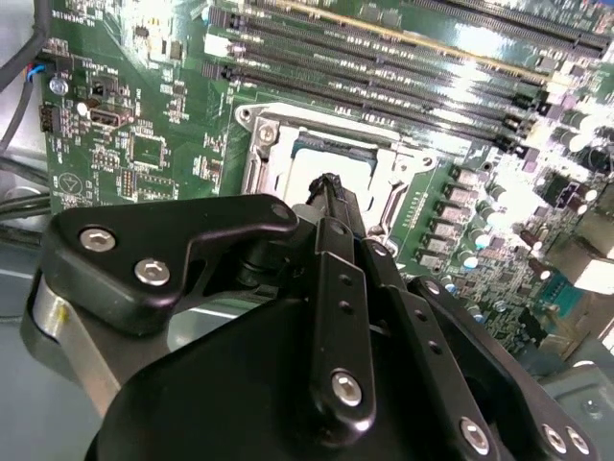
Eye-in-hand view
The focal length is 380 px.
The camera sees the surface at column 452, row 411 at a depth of 2.7 inches.
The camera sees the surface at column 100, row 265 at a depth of 2.7 inches.
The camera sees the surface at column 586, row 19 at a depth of 6.5 inches.
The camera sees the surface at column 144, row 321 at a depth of 2.8 inches.
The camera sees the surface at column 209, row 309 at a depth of 9.4 inches.
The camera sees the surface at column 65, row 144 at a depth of 7.6 inches.
